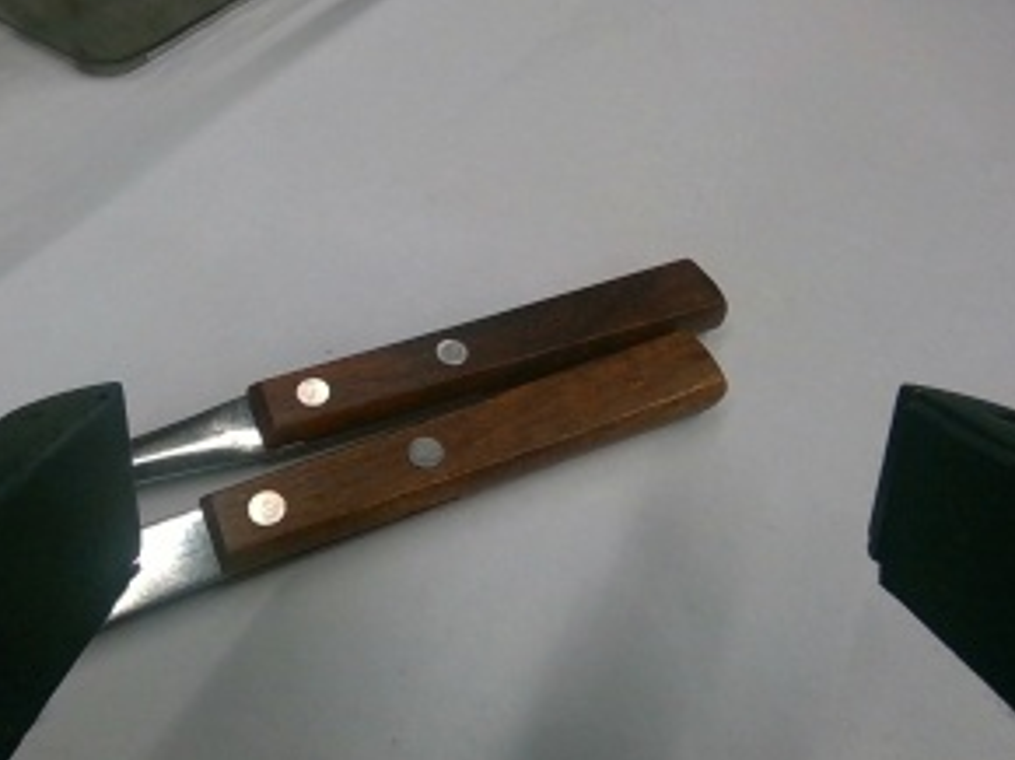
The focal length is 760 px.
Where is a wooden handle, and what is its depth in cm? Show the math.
Pixel: (421, 467)
Endpoints: (215, 538), (710, 364)
Size in the image = sqrt((710 - 215)**2 + (538 - 364)**2) = 525 px
True size ~ 9.7 cm
Distance = focal length * true size / size in the image = 760 * 9.7 / 525 = 14.0 cm
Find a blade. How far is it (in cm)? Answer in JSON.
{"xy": [180, 558], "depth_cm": 12.0}
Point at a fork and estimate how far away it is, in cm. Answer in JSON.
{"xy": [316, 404], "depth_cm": 13.4}
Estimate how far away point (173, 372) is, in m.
0.147
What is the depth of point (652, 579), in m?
0.133
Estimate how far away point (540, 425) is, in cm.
13.7
